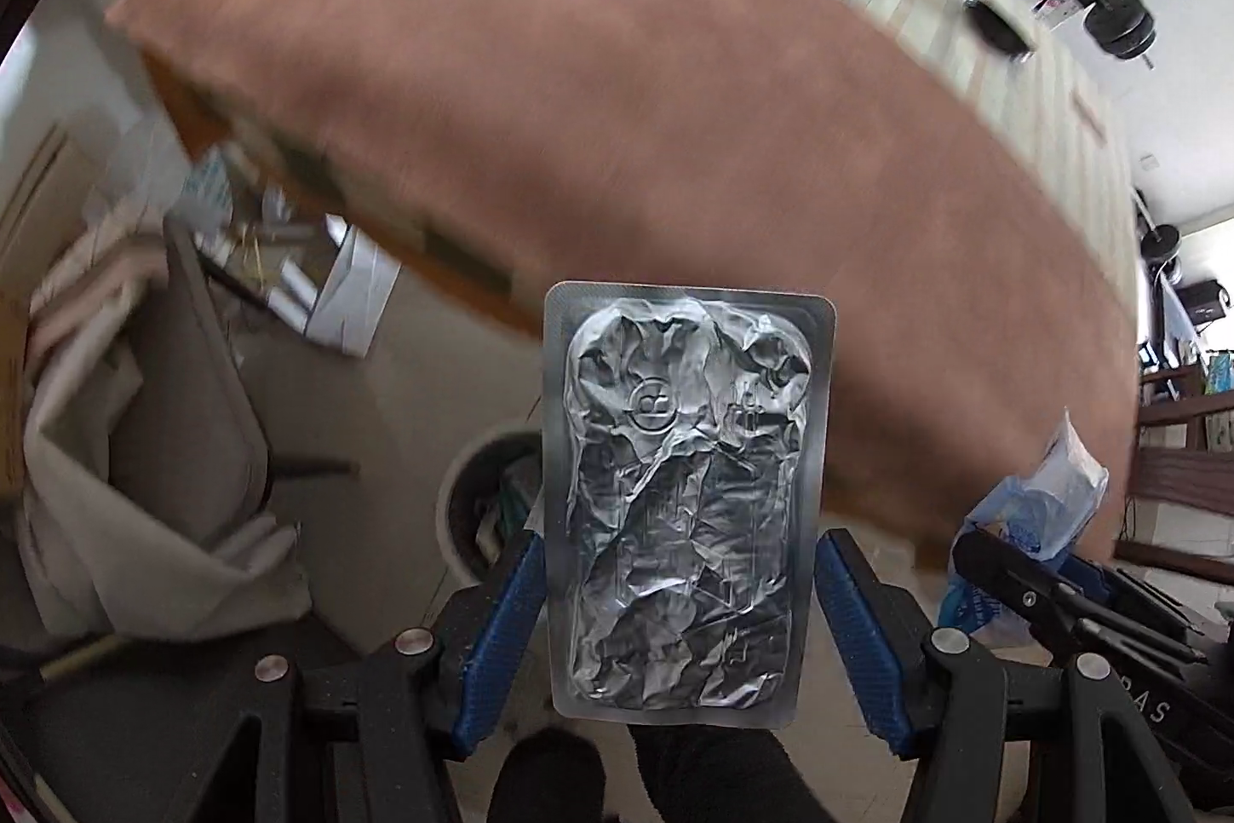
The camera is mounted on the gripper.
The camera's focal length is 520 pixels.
[request] narrower than 0.09m, the crinkled silver foil blister sheet? True or false?
[reply] true
